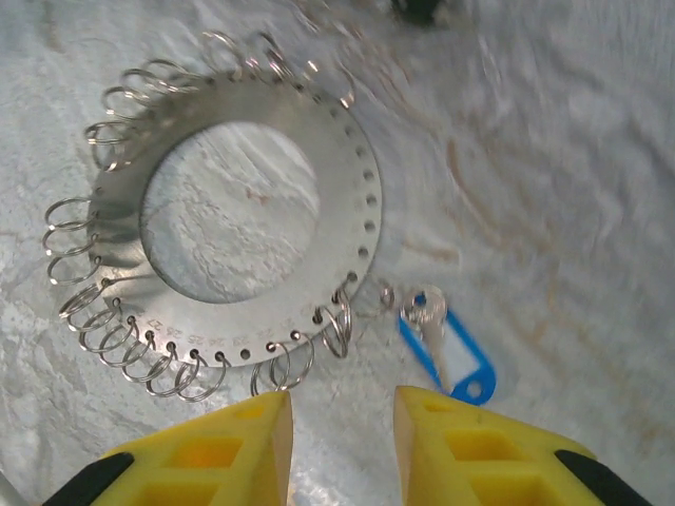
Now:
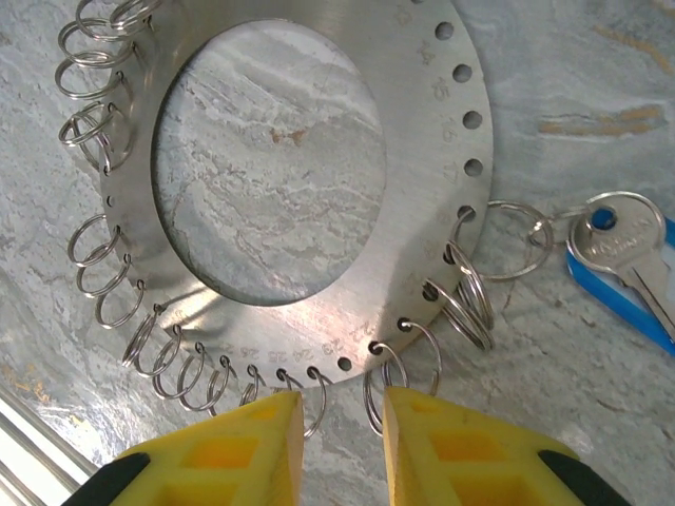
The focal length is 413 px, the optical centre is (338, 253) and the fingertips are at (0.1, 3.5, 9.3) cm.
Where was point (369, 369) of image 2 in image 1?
[261, 361]
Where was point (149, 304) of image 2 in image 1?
[99, 276]
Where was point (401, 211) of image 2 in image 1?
[314, 264]
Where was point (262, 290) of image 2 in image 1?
[199, 290]
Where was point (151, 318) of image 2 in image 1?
[95, 288]
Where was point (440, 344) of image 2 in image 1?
[314, 354]
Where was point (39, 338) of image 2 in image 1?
out of view
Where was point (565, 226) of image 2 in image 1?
[401, 298]
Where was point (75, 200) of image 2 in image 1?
[61, 180]
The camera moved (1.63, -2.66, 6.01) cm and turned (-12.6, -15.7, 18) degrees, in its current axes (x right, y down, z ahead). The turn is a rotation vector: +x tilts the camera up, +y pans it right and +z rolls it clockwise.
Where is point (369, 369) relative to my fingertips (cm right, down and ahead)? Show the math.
Same point in image 1: (261, 361)
Lens distortion: small
Without the rotation = (261, 361) rotated by (12.6, 15.7, -18) degrees = (396, 269)
Disparity in y = 269 − 369 = -100 px
Pixels from centre = 269 − 253 = 16 px
Depth = (focal length × move down − pixels from centre × move ahead) ÷ disparity = (413 × (-2.66) − 16 × 6.01) ÷ (-100) = (-1098.58 − 96.16) ÷ (-100) = -1194.74 ÷ (-100) = 11.9 cm
Right of the camera = (x − centre x) × depth ÷ focal length = (369 − 338) × 11.9 ÷ 413 = 0.9 cm
Down from the camera = (y − centre y) × depth ÷ focal length = (369 − 253) × 11.9 ÷ 413 = 3.3 cm
Offset = (right, down, depth) − fingertips = (0.9, 3.3, 11.9) − (0.1, 3.5, 9.3) = (0.8, -0.2, 2.6) cm
Would the fingertips close on that exact spot? no
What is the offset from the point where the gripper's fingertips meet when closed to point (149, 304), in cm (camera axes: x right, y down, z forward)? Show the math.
Same point in image 1: (99, 276)
Lens distortion: small
Without the rotation = (99, 276) rotated by (12.6, 15.7, -18) degrees = (235, 237)
Disparity in x = 235 − 149 = 86 px
Pixels from centre = 235 − 338 = -103 px
Depth = (focal length × move right − pixels from centre × move ahead) ÷ disparity = (413 × 1.63 − (-103) × 6.01) ÷ 86 = (673.19 − (-619.03)) ÷ 86 = 1292.22 ÷ 86 = 15.0 cm
Right of the camera = (x − centre x) × depth ÷ focal length = (149 − 338) × 15.0 ÷ 413 = -6.9 cm
Down from the camera = (y − centre y) × depth ÷ focal length = (304 − 253) × 15.0 ÷ 413 = 1.9 cm
Offset = (right, down, depth) − fingertips = (-6.9, 1.9, 15.0) − (0.1, 3.5, 9.3) = (-7.0, -1.6, 5.7) cm
Would the fingertips close on that exact spot? no
